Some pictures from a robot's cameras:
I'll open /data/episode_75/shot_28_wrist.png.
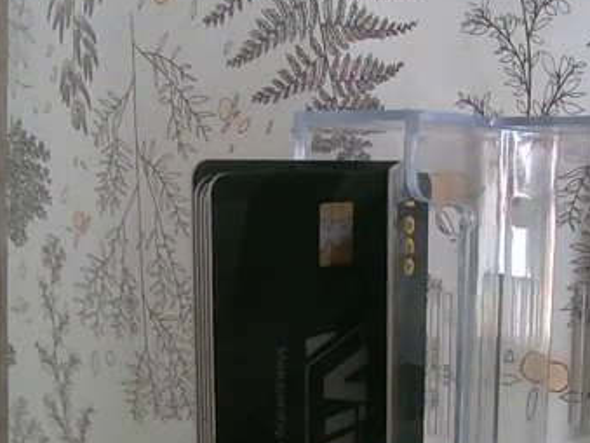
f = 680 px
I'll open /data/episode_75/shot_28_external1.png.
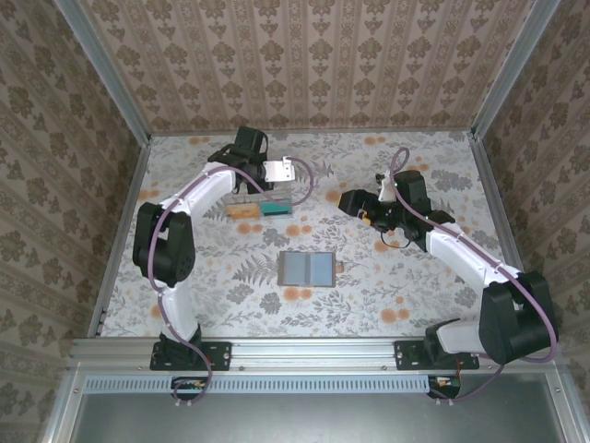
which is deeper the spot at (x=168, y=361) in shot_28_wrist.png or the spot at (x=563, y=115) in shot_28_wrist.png the spot at (x=168, y=361) in shot_28_wrist.png
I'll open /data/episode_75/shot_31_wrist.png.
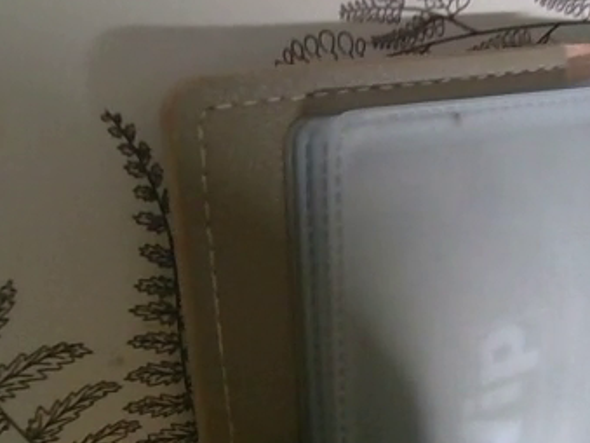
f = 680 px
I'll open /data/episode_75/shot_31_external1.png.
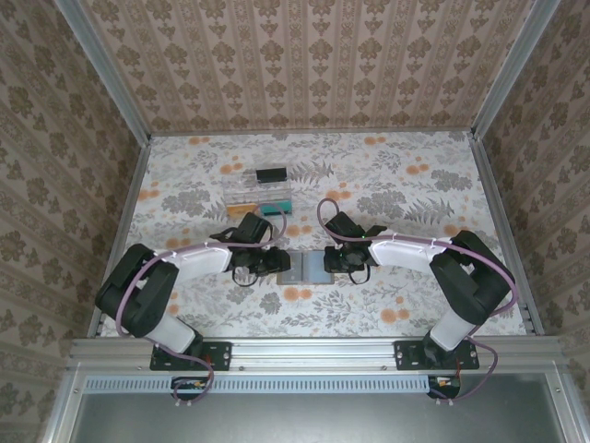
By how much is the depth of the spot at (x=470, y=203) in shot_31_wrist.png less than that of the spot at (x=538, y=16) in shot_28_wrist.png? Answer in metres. 0.10 m
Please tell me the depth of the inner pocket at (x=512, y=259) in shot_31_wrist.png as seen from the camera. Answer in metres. 0.10 m
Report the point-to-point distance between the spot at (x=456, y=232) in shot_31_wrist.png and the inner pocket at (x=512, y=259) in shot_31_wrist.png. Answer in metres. 0.01 m
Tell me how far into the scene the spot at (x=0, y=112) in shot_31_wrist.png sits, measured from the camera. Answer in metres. 0.07 m
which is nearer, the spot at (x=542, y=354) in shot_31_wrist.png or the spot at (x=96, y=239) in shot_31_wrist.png the spot at (x=96, y=239) in shot_31_wrist.png
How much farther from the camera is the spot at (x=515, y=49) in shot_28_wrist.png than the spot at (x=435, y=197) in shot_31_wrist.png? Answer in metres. 0.10 m
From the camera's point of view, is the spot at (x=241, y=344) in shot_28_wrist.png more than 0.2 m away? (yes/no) no
